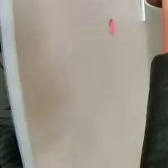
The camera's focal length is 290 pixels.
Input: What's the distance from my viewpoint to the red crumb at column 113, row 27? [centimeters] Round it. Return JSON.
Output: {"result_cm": 40}
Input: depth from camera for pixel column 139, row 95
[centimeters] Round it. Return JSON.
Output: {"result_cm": 50}
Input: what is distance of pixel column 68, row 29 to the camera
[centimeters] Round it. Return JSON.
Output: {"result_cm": 30}
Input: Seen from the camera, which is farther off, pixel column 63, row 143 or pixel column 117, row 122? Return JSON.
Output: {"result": "pixel column 117, row 122"}
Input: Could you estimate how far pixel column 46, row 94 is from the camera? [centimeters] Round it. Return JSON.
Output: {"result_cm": 27}
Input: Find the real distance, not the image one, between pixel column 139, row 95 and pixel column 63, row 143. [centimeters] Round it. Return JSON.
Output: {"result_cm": 24}
